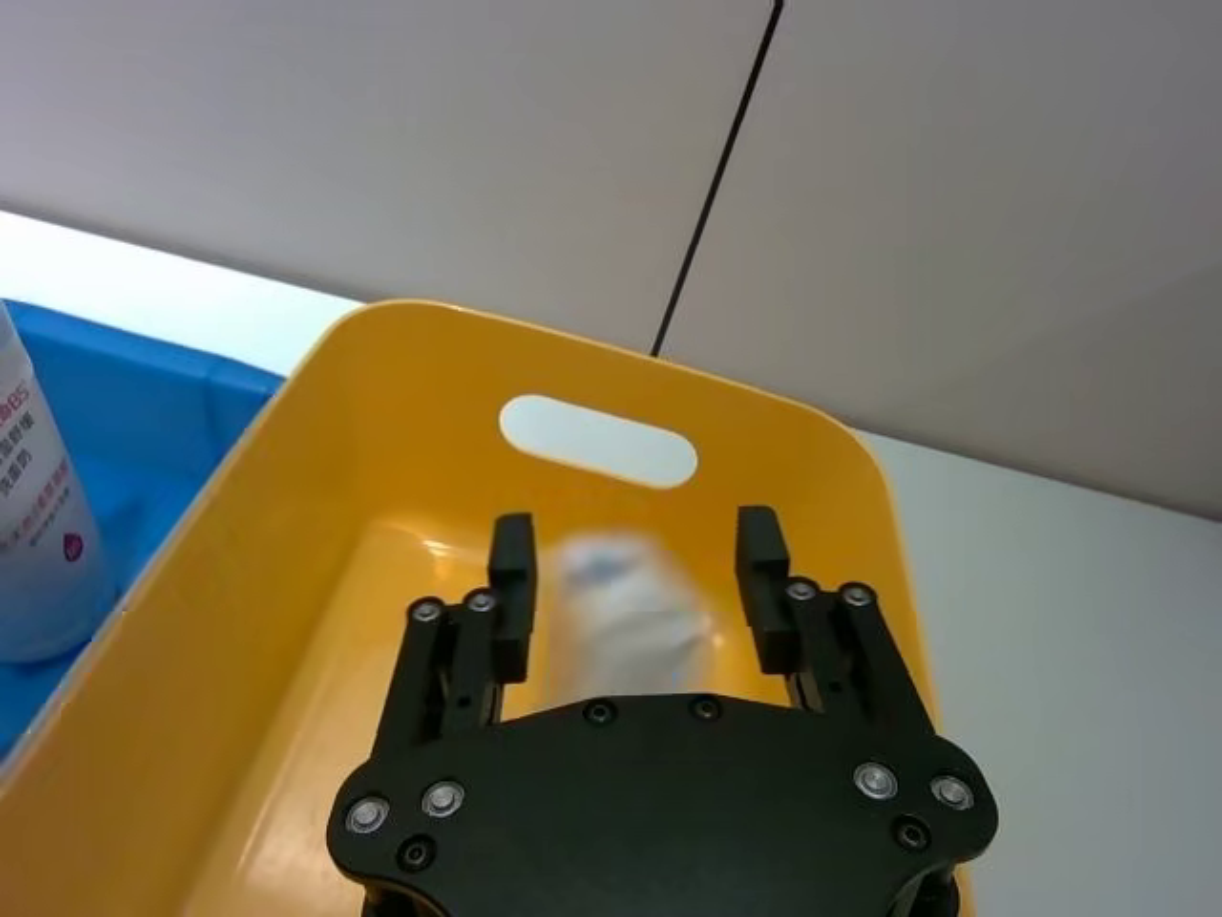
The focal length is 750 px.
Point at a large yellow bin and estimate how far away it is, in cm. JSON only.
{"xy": [176, 778], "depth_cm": 19.3}
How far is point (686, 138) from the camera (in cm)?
36.9
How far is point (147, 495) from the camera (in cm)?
30.7
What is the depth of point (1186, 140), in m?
0.345
